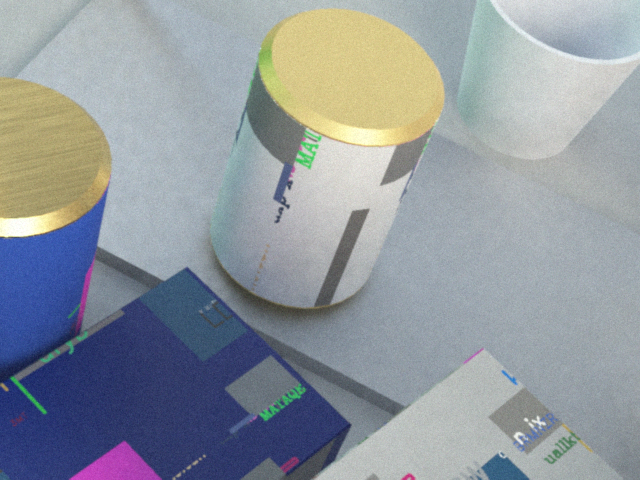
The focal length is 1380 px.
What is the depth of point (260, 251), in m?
0.561
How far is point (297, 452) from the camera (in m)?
0.505
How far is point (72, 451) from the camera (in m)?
0.482
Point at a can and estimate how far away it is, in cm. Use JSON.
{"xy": [323, 155], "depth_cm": 51.2}
